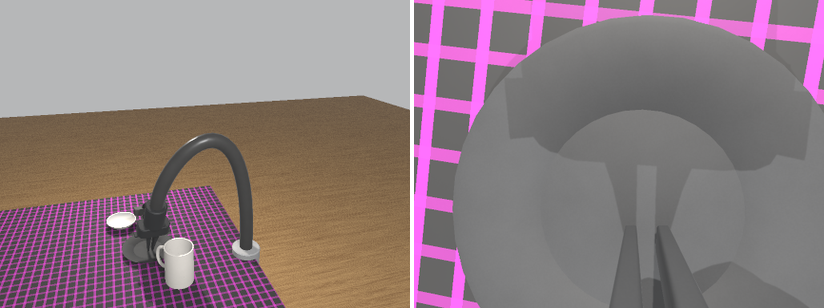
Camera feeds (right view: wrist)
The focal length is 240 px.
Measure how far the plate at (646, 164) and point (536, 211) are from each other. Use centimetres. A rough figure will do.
6 cm
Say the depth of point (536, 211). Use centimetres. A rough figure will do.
12 cm
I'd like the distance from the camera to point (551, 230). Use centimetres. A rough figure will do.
12 cm
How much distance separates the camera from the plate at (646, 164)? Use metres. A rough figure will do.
0.11 m
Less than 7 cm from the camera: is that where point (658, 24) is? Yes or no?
No
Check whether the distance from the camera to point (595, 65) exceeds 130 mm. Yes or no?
No
